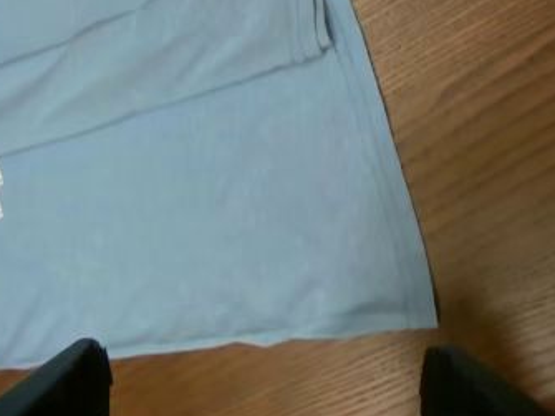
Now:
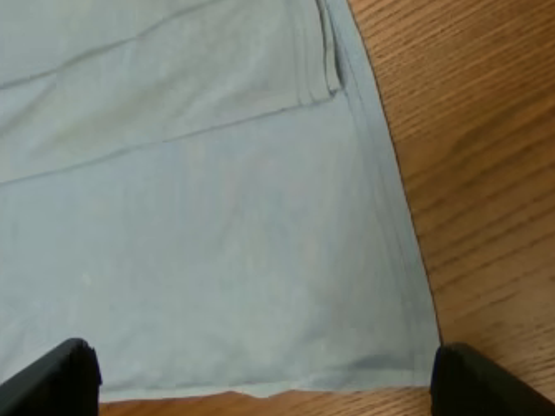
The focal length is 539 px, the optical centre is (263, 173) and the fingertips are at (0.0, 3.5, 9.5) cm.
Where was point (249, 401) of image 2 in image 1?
[254, 351]
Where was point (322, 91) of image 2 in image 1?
[313, 49]
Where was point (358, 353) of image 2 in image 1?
[355, 300]
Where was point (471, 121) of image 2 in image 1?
[454, 73]
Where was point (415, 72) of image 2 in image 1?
[400, 28]
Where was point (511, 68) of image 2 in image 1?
[490, 21]
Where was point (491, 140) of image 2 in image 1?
[473, 90]
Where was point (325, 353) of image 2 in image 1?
[324, 301]
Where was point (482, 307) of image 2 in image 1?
[471, 252]
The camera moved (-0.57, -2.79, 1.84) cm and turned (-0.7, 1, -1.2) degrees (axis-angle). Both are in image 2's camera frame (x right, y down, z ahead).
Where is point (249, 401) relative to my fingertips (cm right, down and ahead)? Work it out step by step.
In image 1: (254, 351)
Lens distortion: small
Corrected for the turn = (254, 351) rotated by (0.7, -1, 1.2) degrees = (241, 343)
Parallax in y = 343 - 401 = -58 px
Pixels from centre = 343 - 173 = 170 px
Depth = (focal length × move down - pixels from centre × move ahead) / parallax = (539 × (-2.79) - 170 × 1.84) / (-58) = (-1503.81 - 312.8) / (-58) = -1816.61 / (-58) = 31.3 cm
Right of the camera = (x - centre x) × depth / focal length = (249 - 263) × 31.3 / 539 = -0.8 cm
Down from the camera = (y - centre y) × depth / focal length = (401 - 173) × 31.3 / 539 = 13.2 cm
From the fingertips = (right, down, depth) - fingertips = (-0.8, 13.2, 31.3) - (0.0, 3.5, 9.5) = (-0.8, 9.7, 21.8) cm
Would closing now pinch that exact spot? no
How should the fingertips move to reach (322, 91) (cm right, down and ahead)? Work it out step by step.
In image 1: (313, 49)
Lens distortion: small
Corrected for the turn = (313, 49) rotated by (0.7, -1, 1.2) degrees = (306, 43)
Parallax in y = 43 - 91 = -48 px
Pixels from centre = 43 - 173 = -130 px
Depth = (focal length × move down - pixels from centre × move ahead) / parallax = (539 × (-2.79) - (-130) × 1.84) / (-48) = (-1503.81 - (-239.2)) / (-48) = -1264.61 / (-48) = 26.3 cm
Right of the camera = (x - centre x) × depth / focal length = (322 - 263) × 26.3 / 539 = 2.9 cm
Down from the camera = (y - centre y) × depth / focal length = (91 - 173) × 26.3 / 539 = -4.0 cm
From the fingertips = (right, down, depth) - fingertips = (2.9, -4.0, 26.3) - (0.0, 3.5, 9.5) = (2.9, -7.5, 16.8) cm
Would closing now pinch that exact spot? no
